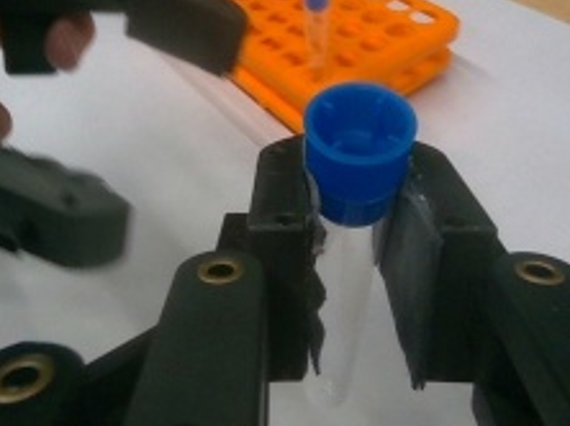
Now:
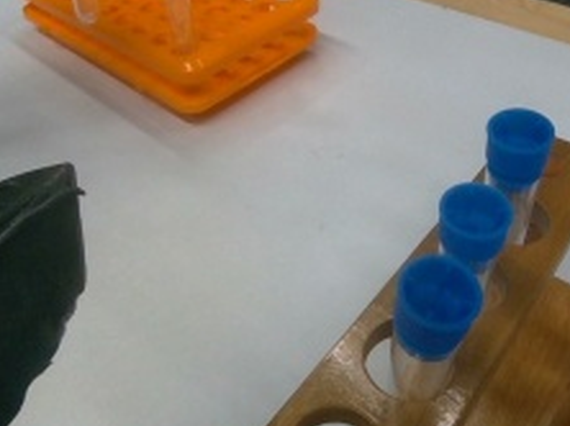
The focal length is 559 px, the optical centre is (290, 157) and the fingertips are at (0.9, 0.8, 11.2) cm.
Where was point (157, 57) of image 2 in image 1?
[286, 78]
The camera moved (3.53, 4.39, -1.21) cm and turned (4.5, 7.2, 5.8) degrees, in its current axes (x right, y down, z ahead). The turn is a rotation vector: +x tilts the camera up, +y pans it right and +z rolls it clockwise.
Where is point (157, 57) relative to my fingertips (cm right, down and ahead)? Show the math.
Match in image 1: (286, 78)
Lens distortion: small
Corrected for the turn = (286, 78) rotated by (-4.5, -7.2, -5.8) degrees = (210, 126)
Disparity in y = 126 - 57 = 69 px
Pixels from centre = 126 - 157 = -31 px
Depth = (focal length · move down - pixels from centre · move ahead) / disparity = (559 · 4.39 - (-31) · (-1.21)) / 69 = (2454.01 - 37.51) / 69 = 2416.5 / 69 = 35.0 cm
Right of the camera = (x - centre x) · depth / focal length = (157 - 290) · 35.0 / 559 = -8.3 cm
Down from the camera = (y - centre y) · depth / focal length = (57 - 157) · 35.0 / 559 = -6.3 cm
Offset = (right, down, depth) - fingertips = (-8.3, -6.3, 35.0) - (0.9, 0.8, 11.2) = (-9.2, -7.1, 23.8) cm
Would closing now pinch that exact spot? no
